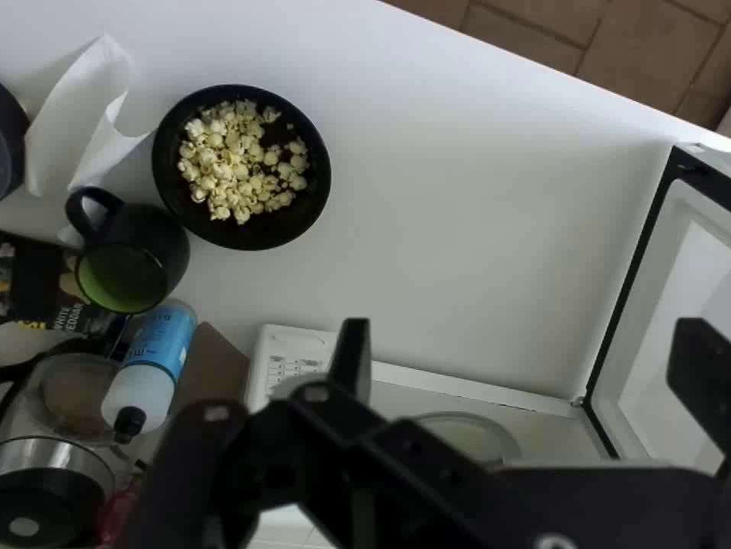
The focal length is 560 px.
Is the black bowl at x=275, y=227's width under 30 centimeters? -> yes
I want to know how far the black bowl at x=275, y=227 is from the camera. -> 64.8 centimeters
